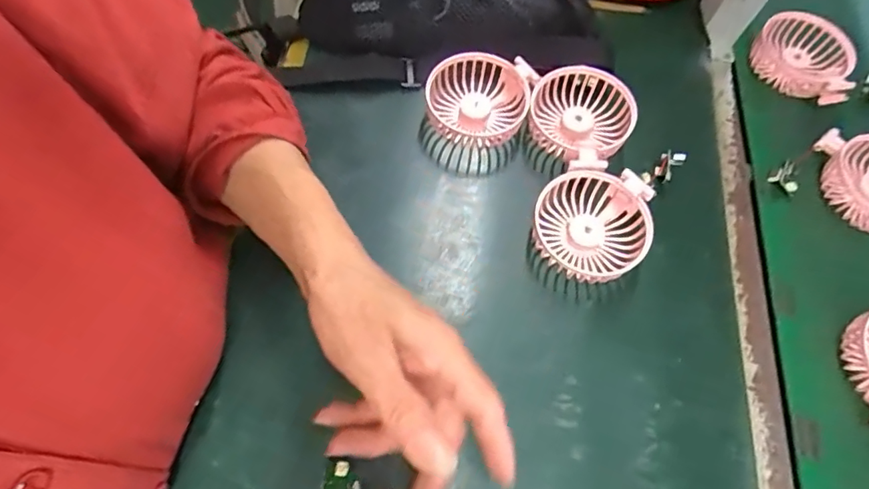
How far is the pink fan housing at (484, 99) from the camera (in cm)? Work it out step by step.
Edge pixels: (425, 98), (530, 98)
Real span ~ 9.4 cm
Span in the image = 530 - 425 = 105 px
Focal length ~ 510 px
Distance from the camera = focal length * real span / span in the image = 510 * 9.4 / 105 = 45.7 cm
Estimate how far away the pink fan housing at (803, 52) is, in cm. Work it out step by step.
Edge pixels: (748, 58), (857, 58)
Real span ~ 10.8 cm
Span in the image = 857 - 748 = 109 px
Distance from the camera = focal length * real span / span in the image = 510 * 10.8 / 109 = 50.5 cm
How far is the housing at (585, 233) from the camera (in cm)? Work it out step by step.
Edge pixels: (532, 227), (654, 227)
Real span ~ 9.8 cm
Span in the image = 654 - 532 = 122 px
Distance from the camera = focal length * real span / span in the image = 510 * 9.8 / 122 = 41.0 cm
